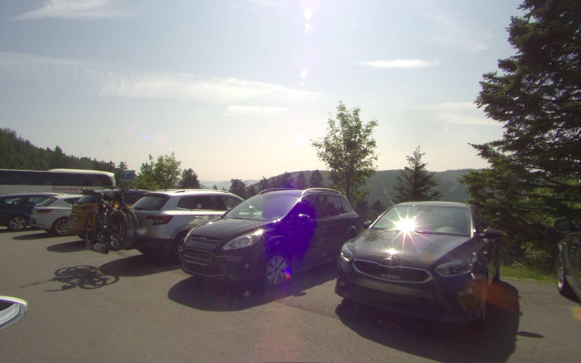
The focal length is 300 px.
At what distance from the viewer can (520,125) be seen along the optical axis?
35.2 feet

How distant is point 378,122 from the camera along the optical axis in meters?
9.40

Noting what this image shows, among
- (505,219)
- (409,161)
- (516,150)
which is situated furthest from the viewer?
(409,161)

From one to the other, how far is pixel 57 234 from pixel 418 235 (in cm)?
1227

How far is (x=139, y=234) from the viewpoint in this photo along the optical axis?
599 cm

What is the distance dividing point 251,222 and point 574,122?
9.74 m

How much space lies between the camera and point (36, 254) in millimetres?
7284

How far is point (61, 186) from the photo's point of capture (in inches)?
992

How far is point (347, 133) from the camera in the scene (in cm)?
945

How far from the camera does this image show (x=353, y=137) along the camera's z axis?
976 cm

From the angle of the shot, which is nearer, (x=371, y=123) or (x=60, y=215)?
(x=371, y=123)

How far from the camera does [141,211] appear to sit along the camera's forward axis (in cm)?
625

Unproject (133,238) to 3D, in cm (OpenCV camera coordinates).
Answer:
(-294, 92, 556)

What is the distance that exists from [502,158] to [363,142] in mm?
4706

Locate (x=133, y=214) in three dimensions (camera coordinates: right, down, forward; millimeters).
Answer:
(-2981, 508, 5639)

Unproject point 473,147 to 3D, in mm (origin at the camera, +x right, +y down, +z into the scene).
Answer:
(6426, -1340, 10442)

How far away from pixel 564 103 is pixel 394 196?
12267mm

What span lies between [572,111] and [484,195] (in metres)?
3.80

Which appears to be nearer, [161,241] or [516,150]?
[161,241]

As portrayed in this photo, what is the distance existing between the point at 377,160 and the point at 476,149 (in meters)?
3.59

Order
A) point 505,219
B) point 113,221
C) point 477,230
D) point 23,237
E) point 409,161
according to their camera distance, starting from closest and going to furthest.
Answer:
point 477,230 < point 113,221 < point 505,219 < point 23,237 < point 409,161

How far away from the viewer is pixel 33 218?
10.7 metres

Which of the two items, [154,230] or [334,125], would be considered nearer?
[154,230]
